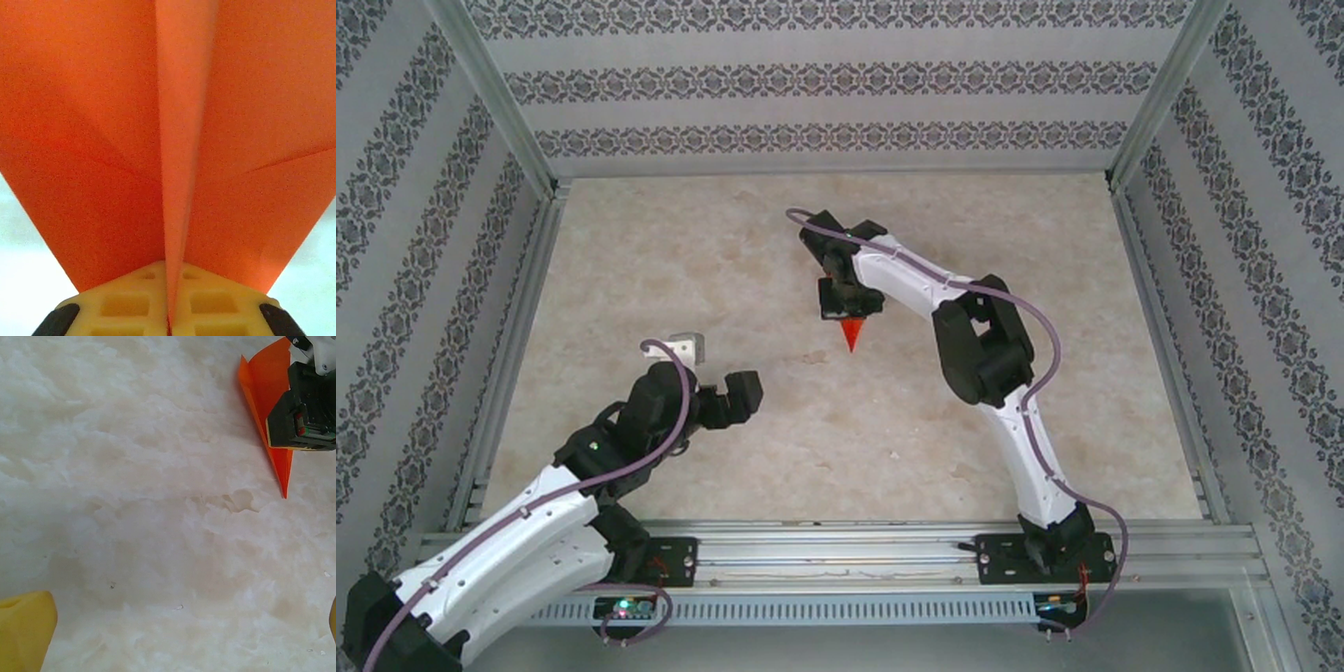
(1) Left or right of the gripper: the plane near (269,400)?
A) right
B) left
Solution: A
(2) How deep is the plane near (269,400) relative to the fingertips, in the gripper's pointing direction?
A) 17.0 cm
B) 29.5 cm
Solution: B
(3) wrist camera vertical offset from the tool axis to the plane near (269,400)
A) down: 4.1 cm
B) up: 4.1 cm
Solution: B
